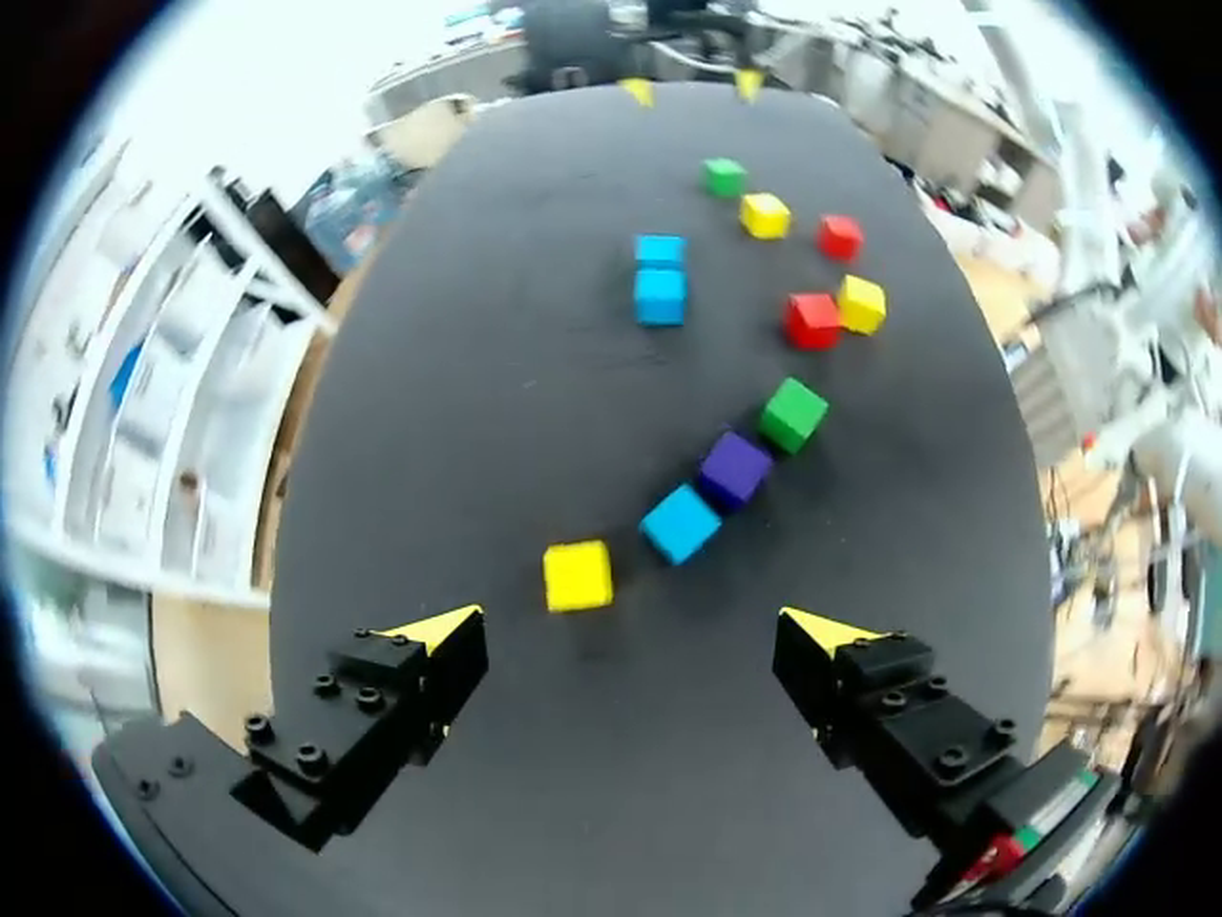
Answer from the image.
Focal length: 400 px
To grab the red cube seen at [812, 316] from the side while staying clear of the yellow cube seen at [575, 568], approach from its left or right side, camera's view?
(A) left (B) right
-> B
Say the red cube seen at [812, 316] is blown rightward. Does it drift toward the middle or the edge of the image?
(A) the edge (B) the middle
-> A
